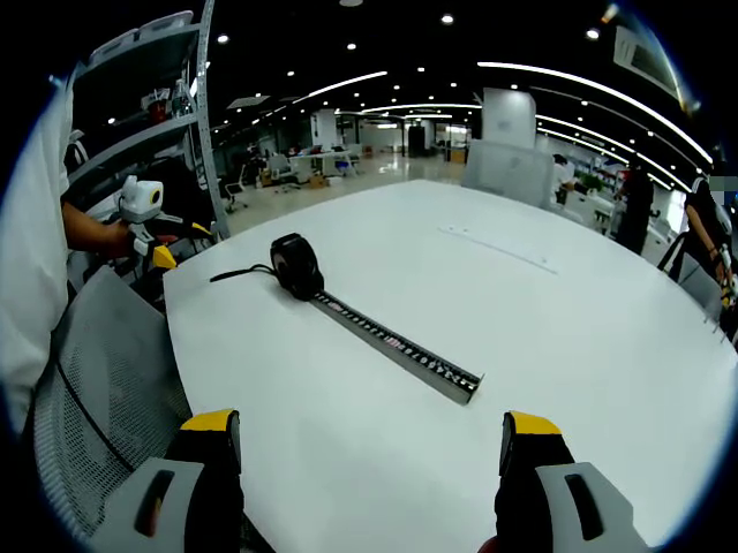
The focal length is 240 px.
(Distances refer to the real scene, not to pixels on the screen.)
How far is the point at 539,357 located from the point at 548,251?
12.32 inches

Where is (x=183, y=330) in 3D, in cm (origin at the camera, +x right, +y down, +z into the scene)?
(-30.5, 6.1, 30.6)

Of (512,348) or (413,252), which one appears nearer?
(512,348)

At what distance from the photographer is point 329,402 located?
207 mm

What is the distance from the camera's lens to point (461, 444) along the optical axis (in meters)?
0.17

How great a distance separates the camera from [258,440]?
17.2 centimetres

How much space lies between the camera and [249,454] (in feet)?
0.52

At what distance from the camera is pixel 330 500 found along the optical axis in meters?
0.13

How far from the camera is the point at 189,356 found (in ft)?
0.86

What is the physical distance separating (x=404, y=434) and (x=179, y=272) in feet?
2.03

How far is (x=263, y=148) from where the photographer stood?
4849mm

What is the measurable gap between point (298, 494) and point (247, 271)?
403 millimetres

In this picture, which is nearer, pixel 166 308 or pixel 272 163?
pixel 166 308

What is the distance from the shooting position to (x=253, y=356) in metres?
0.26

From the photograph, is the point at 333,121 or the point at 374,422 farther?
the point at 333,121

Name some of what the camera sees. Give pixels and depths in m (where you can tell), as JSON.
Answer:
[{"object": "mesh chair", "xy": [104, 393]}, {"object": "blade", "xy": [397, 341], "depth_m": 0.261}]

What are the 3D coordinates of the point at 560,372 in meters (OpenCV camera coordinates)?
(0.212, 0.090, 0.204)

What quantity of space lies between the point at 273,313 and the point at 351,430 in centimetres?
20.4
